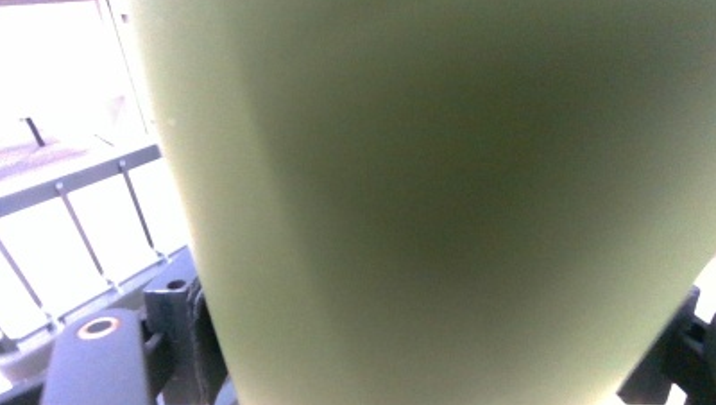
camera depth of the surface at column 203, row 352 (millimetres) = 73
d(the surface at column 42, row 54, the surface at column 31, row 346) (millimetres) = 1509
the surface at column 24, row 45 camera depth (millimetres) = 1226
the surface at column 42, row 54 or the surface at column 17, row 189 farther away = surface at column 42, row 54
